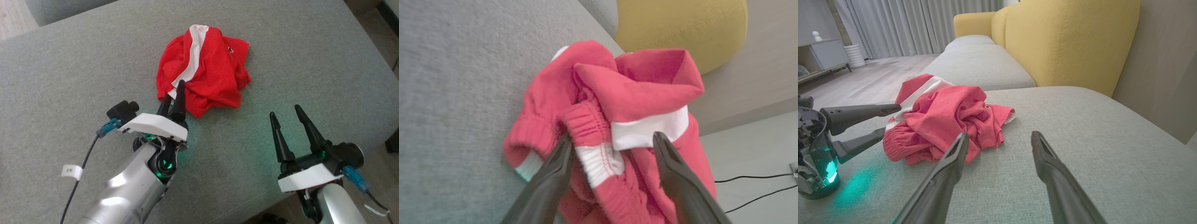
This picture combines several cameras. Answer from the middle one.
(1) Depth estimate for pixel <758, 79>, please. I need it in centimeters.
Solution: About 61.5 cm
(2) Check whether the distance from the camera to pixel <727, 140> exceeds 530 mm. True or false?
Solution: True
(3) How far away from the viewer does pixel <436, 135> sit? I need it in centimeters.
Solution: About 8.8 cm
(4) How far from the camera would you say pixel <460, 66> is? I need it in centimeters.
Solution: About 10.9 cm
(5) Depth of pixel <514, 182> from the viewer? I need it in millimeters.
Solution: About 114 mm
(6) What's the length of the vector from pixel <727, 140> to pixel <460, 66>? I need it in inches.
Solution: About 37.3 in
